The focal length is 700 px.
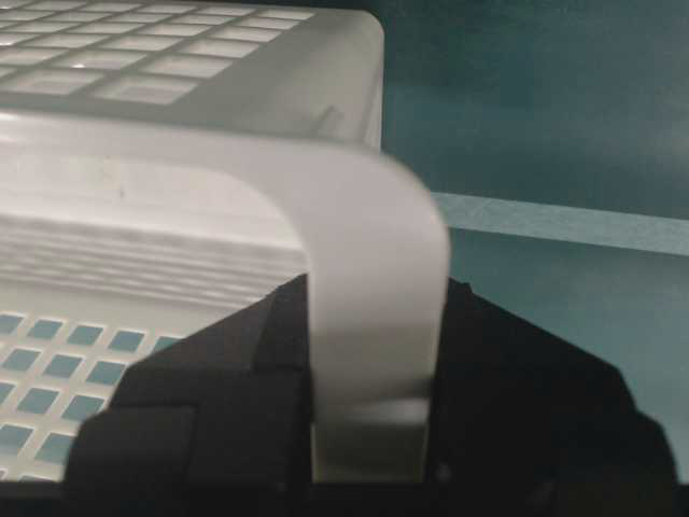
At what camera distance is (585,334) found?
0.228 m

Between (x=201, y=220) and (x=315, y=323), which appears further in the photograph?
(x=201, y=220)

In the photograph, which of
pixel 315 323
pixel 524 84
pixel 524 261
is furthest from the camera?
pixel 524 261

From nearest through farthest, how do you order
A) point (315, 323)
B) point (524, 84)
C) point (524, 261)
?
point (315, 323), point (524, 84), point (524, 261)

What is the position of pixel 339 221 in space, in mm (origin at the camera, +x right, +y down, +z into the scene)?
(0, -6, 92)

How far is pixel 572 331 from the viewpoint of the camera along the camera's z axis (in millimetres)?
229

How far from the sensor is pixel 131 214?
231 millimetres

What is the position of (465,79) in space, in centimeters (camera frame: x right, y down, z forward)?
(3.4, -5.2, 19.1)

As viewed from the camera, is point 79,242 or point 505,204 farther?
point 79,242

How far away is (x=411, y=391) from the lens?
0.105 meters

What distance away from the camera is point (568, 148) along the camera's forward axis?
196 millimetres

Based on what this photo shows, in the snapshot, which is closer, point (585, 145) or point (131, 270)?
point (585, 145)

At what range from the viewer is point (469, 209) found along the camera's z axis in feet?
0.697

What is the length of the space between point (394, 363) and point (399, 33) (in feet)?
0.377

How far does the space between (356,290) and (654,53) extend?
0.126 m

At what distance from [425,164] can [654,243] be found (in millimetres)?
71

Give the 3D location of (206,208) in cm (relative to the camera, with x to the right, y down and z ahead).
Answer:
(-4.3, -1.9, 22.5)

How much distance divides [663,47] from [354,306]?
0.417 feet

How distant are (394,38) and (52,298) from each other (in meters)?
0.153

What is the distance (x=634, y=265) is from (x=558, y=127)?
0.051 metres

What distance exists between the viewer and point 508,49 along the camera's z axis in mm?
185

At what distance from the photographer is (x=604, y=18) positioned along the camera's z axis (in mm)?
176

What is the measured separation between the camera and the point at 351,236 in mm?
93
